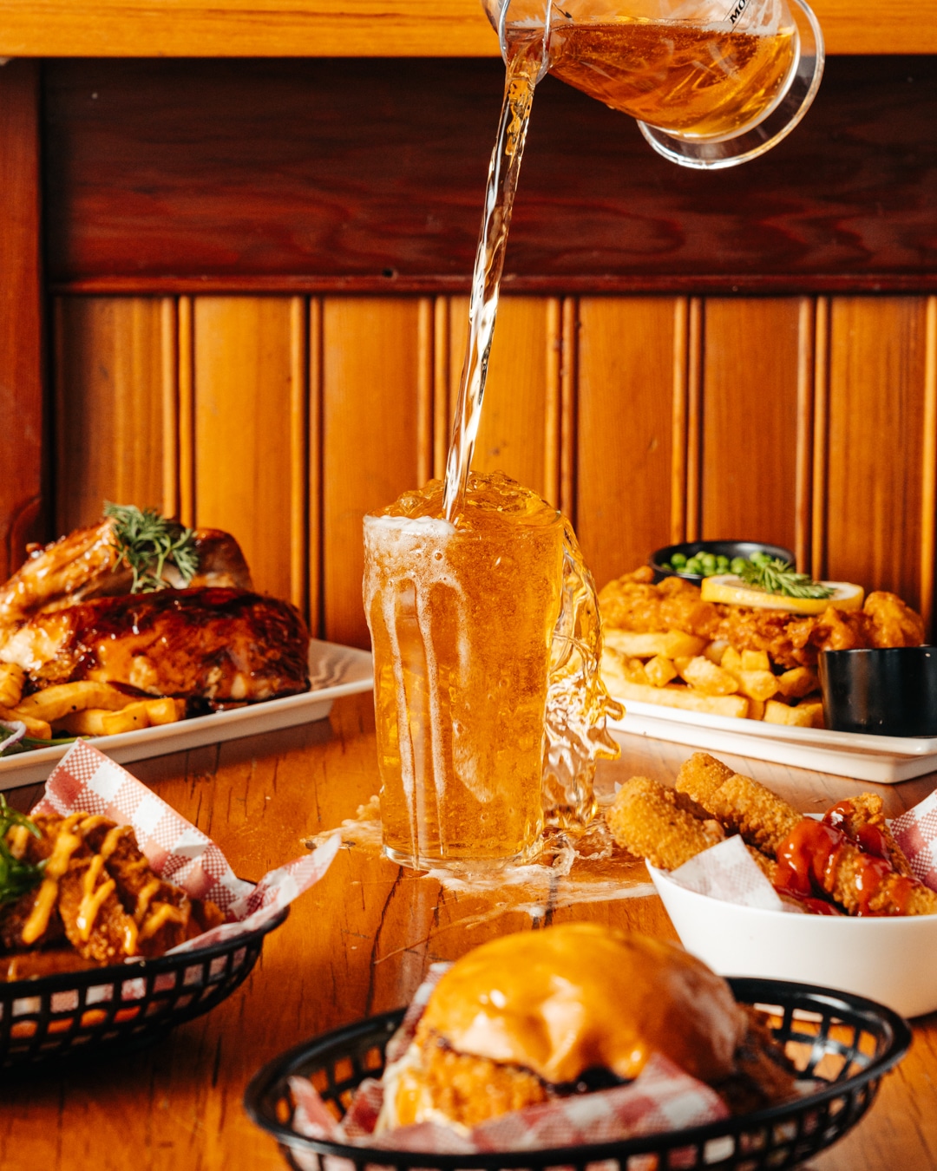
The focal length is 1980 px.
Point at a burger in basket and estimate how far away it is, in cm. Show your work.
Position in the image: (576, 1028)
Edge pixels: (390, 1063), (763, 1017)
Size in pixels = sqrt((763 - 390)^2 + (1063 - 1017)^2) = 376 px
Real size: about 10.2 cm
Depth = focal length * real size / size in pixels = 1980 * 10.2 / 376 = 53.7 cm
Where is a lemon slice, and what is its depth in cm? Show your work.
Position in the image: (779, 601)
Edge pixels: (702, 591), (861, 602)
Size in pixels = sqrt((861 - 702)^2 + (602 - 591)^2) = 159 px
Real size: about 8.3 cm
Depth = focal length * real size / size in pixels = 1980 * 8.3 / 159 = 103.4 cm
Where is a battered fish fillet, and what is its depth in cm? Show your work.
Position in the image: (756, 622)
Edge pixels: (599, 601), (922, 638)
Size in pixels = sqrt((922 - 599)^2 + (638 - 601)^2) = 325 px
Real size: about 16.6 cm
Depth = focal length * real size / size in pixels = 1980 * 16.6 / 325 = 101.1 cm
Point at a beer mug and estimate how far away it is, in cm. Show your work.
Position in the image: (482, 676)
Edge pixels: (475, 475), (489, 866)
Size in pixels = sqrt((489 - 475)^2 + (866 - 475)^2) = 391 px
Real size: about 15.3 cm
Depth = focal length * real size / size in pixels = 1980 * 15.3 / 391 = 77.5 cm
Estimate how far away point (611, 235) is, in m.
1.237
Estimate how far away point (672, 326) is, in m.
1.262
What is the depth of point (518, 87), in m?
0.823
